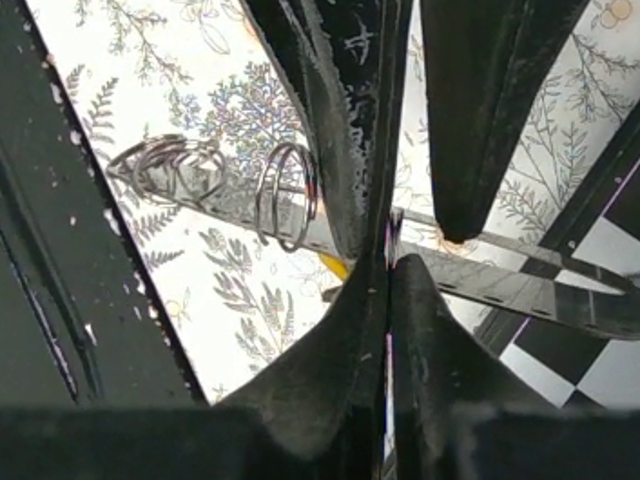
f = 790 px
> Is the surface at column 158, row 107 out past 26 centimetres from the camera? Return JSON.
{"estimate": true}
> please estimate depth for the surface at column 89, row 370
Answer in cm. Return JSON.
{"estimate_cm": 43.2}
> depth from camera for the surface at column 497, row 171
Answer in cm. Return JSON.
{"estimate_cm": 14.2}
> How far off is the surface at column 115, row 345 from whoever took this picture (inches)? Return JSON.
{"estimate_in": 16.8}
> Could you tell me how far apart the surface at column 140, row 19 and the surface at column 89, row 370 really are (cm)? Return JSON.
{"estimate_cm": 18.6}
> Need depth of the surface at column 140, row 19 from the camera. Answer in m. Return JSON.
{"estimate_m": 0.404}
